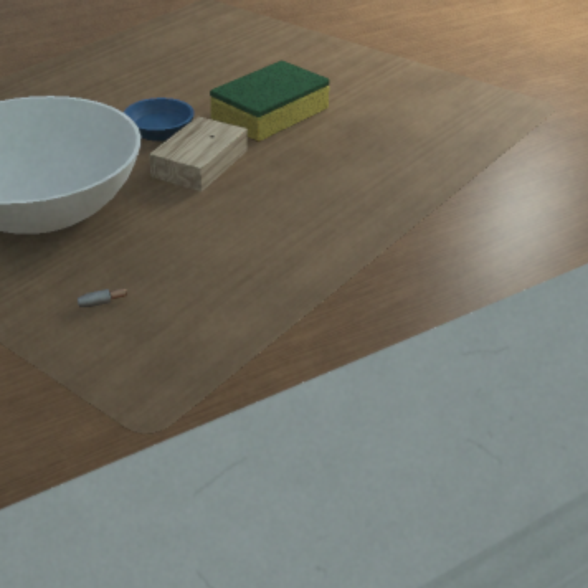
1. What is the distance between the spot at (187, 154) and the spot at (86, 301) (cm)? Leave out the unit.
17
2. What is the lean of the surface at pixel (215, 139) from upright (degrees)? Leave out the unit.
90
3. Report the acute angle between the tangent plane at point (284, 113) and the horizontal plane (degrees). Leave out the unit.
89
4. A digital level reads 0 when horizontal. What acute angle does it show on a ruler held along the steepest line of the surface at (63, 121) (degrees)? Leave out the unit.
62
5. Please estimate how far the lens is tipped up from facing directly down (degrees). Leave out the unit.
52
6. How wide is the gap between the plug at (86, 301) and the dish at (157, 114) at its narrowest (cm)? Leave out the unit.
20
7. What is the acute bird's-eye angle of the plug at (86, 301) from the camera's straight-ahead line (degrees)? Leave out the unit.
66
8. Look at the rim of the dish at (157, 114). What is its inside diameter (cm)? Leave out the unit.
6
